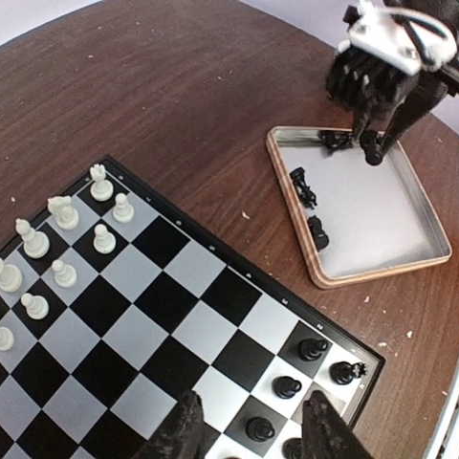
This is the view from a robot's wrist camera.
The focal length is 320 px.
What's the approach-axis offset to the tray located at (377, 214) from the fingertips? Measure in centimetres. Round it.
23 centimetres.
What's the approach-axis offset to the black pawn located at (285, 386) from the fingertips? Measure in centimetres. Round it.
7 centimetres.
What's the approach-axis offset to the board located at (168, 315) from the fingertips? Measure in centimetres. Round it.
10 centimetres.
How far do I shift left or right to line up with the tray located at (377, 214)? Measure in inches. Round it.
5 inches to the right.
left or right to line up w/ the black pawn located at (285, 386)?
Right.
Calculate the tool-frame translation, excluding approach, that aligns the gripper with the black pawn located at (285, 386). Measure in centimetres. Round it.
2 centimetres to the right / 8 centimetres down.
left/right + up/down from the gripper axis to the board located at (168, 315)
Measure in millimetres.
56 millimetres to the left / 42 millimetres down.
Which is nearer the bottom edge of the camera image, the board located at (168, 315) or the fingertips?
The fingertips.
